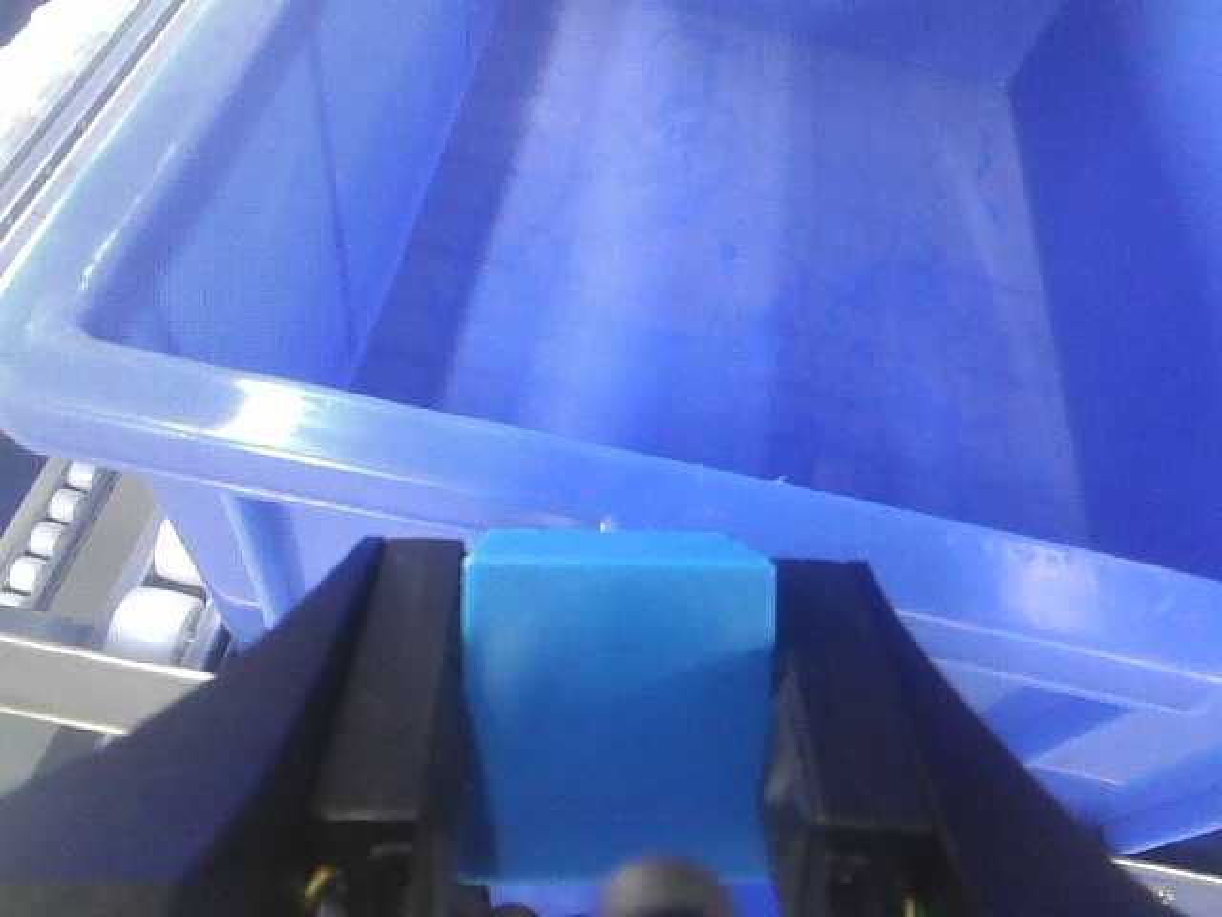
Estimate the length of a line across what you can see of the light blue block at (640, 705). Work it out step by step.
Real size ≈ 3.2 cm
Endpoints: (470, 705), (768, 705)
Size in the image = 768 − 470 = 298 px
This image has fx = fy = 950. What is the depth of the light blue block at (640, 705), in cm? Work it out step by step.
Distance = focal length × real size / size in the image = 950 × 3.2 / 298 = 10.2 cm
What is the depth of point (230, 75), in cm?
22.2
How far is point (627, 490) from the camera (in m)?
0.177
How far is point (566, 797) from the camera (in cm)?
10.3
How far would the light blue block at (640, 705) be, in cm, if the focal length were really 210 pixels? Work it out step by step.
Distance = focal length × real size / size in the image = 210 × 3.2 / 298 = 2.3 cm
